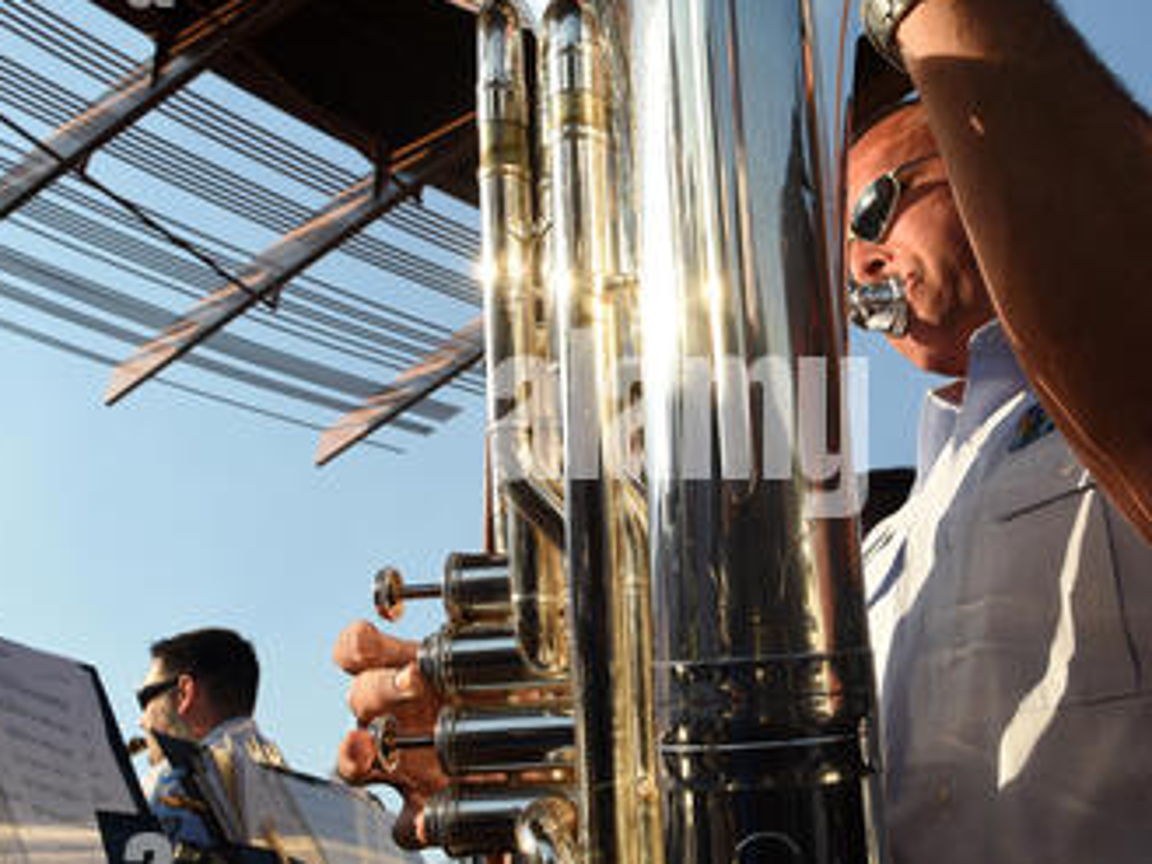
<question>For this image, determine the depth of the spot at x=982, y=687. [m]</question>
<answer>around 0.759 m</answer>
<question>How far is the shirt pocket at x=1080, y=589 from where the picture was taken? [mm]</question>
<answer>around 750 mm</answer>
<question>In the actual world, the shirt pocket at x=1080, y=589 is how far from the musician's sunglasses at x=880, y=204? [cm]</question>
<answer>around 33.5 cm</answer>
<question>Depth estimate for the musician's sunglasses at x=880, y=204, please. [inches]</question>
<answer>around 38.9 in</answer>
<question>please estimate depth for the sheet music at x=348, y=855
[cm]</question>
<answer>around 142.1 cm</answer>
